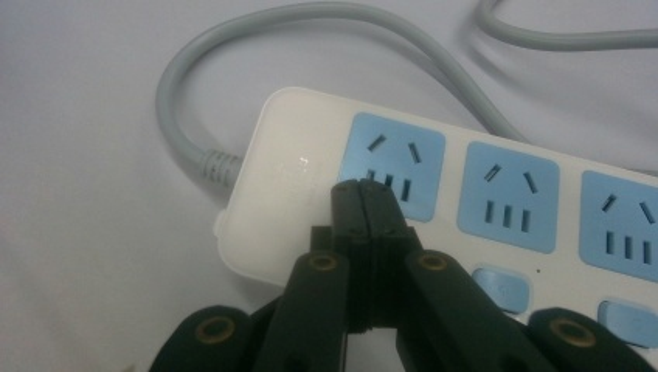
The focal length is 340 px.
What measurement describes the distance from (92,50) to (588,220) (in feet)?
0.721

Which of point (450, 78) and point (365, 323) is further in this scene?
point (450, 78)

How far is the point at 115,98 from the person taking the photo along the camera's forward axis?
15.2cm

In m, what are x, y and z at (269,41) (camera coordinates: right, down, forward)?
(-0.029, -0.071, 0.165)

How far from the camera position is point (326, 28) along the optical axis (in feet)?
0.554

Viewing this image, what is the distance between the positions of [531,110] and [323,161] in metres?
0.114

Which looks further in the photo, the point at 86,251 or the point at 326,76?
the point at 326,76

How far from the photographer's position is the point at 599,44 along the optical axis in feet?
0.456

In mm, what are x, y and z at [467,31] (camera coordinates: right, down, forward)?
(72, -80, 173)

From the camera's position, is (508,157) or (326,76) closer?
(508,157)

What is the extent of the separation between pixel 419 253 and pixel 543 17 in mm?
176

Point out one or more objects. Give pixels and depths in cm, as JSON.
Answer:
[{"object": "power strip", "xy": [466, 225], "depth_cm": 11.4}]

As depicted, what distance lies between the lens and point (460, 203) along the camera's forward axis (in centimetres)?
11.6

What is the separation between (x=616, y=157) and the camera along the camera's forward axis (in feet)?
0.521

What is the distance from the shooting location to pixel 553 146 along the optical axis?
15.8 cm

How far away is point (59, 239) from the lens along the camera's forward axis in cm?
13.4

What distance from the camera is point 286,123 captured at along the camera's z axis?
4.78 inches

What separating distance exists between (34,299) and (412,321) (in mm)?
142
